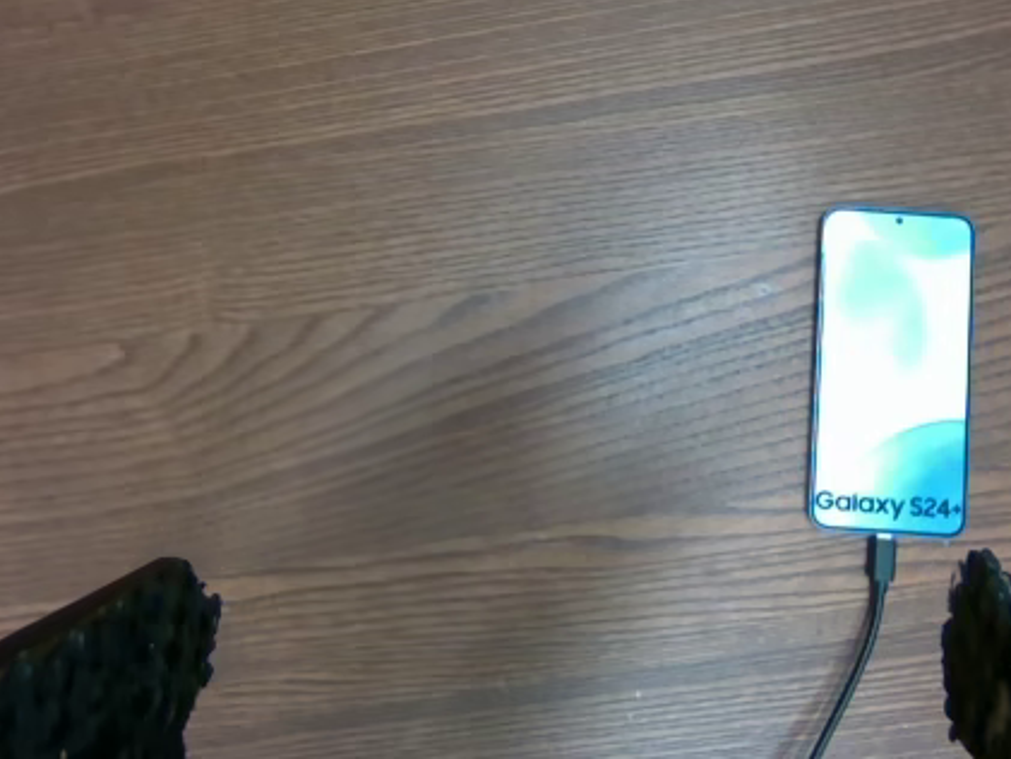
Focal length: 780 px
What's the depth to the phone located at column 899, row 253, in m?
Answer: 0.386 m.
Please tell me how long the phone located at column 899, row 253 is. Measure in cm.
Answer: 15.8 cm.
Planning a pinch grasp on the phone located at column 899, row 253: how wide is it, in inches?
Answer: 2.9 in.
